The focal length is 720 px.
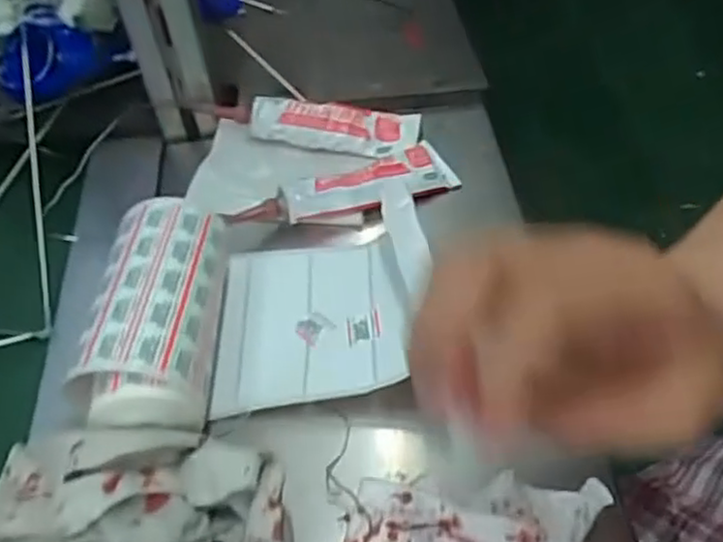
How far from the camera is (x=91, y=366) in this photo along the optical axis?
1.007ft

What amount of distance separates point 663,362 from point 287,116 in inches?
12.31

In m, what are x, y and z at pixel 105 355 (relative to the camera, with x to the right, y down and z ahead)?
(-0.109, 0.036, 0.309)

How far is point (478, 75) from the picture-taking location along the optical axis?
19.38 inches

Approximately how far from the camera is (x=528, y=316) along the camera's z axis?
0.644 ft

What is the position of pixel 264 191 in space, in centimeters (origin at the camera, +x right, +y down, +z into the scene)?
(-6.1, -5.1, 45.9)

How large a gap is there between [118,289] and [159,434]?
0.229 feet

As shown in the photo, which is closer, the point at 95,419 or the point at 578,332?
the point at 578,332

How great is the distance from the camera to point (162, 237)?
356mm

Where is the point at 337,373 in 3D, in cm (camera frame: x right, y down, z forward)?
(-1.1, 4.9, 34.3)

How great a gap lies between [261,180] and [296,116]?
0.153 feet

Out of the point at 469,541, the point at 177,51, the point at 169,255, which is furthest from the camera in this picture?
the point at 177,51

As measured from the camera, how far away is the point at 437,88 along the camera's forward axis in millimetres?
495

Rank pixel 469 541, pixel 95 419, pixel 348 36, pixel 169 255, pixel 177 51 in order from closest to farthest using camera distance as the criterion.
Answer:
pixel 469 541 → pixel 95 419 → pixel 169 255 → pixel 177 51 → pixel 348 36

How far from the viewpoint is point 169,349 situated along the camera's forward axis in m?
0.318

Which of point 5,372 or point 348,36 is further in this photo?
point 348,36

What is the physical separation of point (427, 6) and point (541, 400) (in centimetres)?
42.8

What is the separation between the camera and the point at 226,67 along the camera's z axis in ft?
1.714

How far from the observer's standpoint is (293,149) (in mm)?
468

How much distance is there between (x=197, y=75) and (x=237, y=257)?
12.9cm

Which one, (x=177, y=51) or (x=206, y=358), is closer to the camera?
(x=206, y=358)

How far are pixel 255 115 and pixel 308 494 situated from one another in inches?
9.67

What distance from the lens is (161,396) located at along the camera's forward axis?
1.020 ft
